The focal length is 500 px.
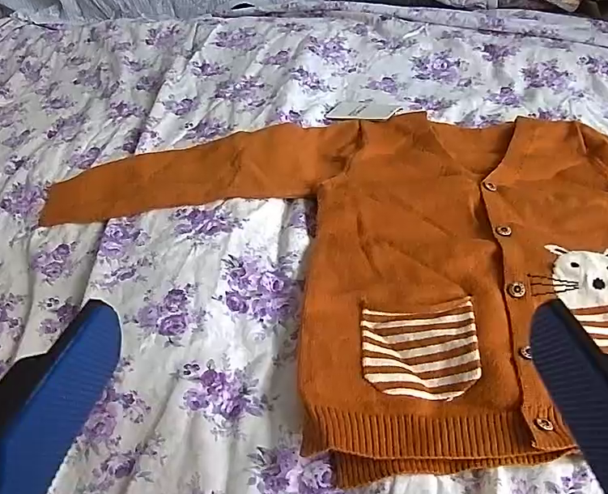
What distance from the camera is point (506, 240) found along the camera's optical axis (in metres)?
0.384

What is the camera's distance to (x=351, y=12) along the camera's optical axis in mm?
761

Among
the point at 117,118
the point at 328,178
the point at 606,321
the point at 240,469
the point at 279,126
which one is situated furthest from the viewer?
the point at 117,118

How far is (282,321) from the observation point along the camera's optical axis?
36.5 cm

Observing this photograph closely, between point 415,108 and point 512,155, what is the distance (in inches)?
5.93

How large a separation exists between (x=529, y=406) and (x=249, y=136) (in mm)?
374

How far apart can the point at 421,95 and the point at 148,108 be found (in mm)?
356

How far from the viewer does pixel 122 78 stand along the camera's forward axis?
26.96 inches

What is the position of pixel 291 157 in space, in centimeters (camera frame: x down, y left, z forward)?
(-8.9, 1.3, 49.4)

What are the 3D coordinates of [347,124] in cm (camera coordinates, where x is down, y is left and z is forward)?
(-13.7, -4.9, 54.5)

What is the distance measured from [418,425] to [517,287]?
0.138 metres

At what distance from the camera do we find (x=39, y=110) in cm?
65.4

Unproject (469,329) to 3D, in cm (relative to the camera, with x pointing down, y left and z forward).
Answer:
(6.0, -11.3, 33.1)

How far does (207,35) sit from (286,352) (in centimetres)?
59.5

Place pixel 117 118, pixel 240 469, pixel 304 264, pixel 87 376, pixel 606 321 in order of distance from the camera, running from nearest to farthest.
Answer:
pixel 87 376, pixel 240 469, pixel 606 321, pixel 304 264, pixel 117 118

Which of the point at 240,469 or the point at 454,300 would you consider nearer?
the point at 240,469

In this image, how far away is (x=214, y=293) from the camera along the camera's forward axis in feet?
1.229

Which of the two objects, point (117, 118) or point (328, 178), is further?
point (117, 118)

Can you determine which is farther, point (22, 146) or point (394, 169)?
point (22, 146)

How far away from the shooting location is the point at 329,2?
0.772 metres

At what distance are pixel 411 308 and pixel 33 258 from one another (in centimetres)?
33.3

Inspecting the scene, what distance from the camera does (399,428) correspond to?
11.21 inches

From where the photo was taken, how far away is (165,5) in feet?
2.933
